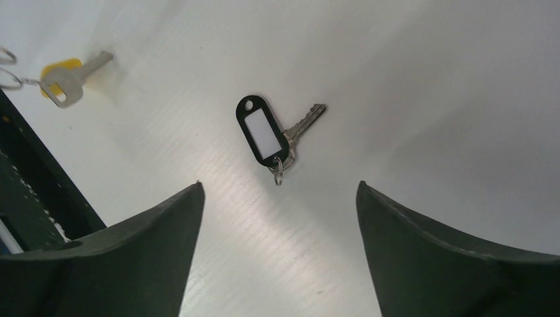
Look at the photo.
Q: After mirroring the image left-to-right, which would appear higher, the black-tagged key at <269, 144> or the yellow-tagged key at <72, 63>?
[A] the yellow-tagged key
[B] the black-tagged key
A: [A] the yellow-tagged key
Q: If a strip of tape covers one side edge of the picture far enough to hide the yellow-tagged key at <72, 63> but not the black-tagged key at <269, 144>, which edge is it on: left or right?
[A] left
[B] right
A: [A] left
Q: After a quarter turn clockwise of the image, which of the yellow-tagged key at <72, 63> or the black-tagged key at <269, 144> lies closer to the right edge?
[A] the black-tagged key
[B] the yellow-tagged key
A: [B] the yellow-tagged key
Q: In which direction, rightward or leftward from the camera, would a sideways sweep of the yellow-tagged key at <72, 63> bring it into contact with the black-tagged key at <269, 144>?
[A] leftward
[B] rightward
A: [B] rightward
